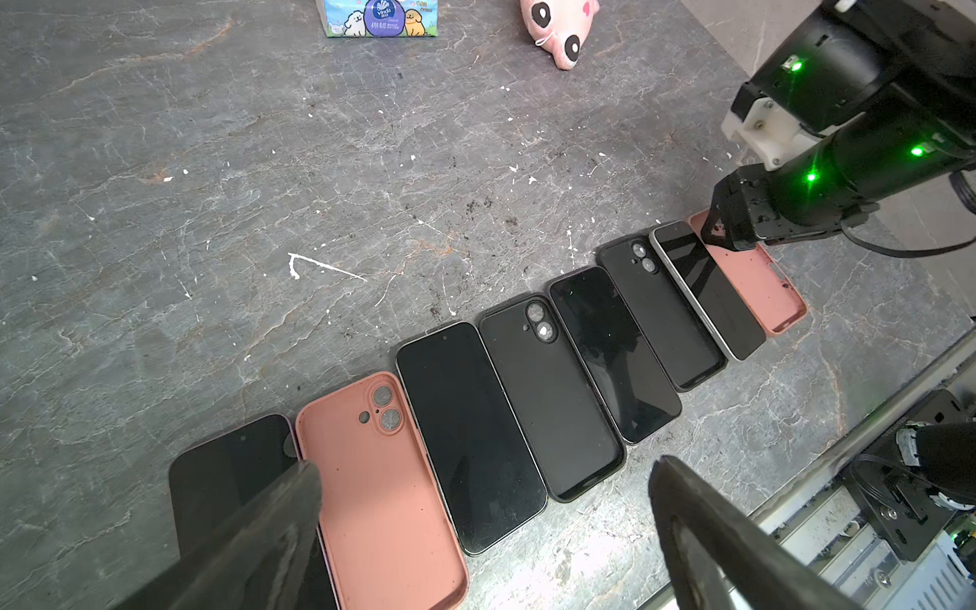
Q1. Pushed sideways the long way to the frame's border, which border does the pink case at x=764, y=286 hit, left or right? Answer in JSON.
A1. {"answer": "left"}

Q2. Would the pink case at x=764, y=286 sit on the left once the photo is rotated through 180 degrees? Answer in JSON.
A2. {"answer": "yes"}

